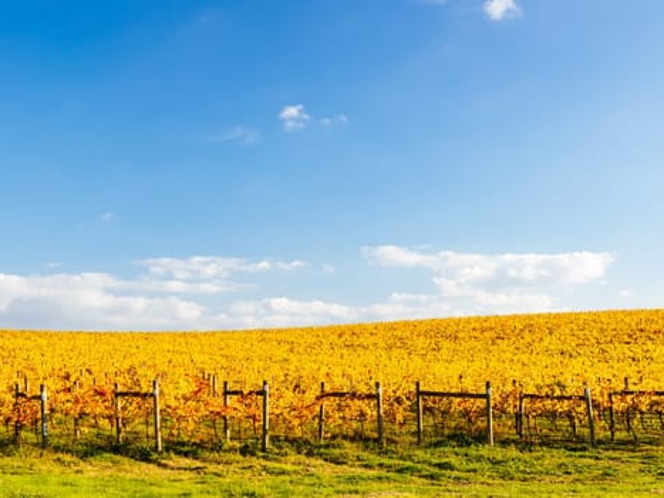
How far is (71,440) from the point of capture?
2915cm

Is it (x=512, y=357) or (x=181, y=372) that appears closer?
(x=181, y=372)

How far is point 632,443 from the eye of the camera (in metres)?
30.2

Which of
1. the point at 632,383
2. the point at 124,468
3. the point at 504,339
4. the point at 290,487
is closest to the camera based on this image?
the point at 290,487

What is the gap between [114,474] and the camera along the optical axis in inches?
949

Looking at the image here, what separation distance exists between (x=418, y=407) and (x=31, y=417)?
1422cm

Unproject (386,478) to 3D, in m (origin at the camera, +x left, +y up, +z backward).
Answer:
(-1.57, -6.71, -23.45)

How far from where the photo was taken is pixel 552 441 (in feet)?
99.1

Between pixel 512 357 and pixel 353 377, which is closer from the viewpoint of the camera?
pixel 353 377

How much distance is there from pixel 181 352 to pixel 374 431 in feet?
108

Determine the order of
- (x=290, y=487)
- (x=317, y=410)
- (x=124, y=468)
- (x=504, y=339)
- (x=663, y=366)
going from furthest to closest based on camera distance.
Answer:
(x=504, y=339) → (x=663, y=366) → (x=317, y=410) → (x=124, y=468) → (x=290, y=487)

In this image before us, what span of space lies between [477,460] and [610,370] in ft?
83.6

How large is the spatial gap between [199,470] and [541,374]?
1046 inches

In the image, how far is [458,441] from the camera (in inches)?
1163

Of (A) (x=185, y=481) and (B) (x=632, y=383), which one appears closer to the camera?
(A) (x=185, y=481)

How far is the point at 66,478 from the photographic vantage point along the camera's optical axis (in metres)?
22.8

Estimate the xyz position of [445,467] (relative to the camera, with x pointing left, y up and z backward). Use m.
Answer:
(-3.63, -6.98, -25.70)

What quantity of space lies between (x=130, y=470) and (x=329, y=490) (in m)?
7.53

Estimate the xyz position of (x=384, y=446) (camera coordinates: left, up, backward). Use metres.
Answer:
(-1.88, -7.08, -28.83)

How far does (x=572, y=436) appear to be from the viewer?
31.6 m

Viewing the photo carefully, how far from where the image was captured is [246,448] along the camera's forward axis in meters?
28.2

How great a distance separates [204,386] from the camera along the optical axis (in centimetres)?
3469

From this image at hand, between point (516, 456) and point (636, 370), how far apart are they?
2497 cm
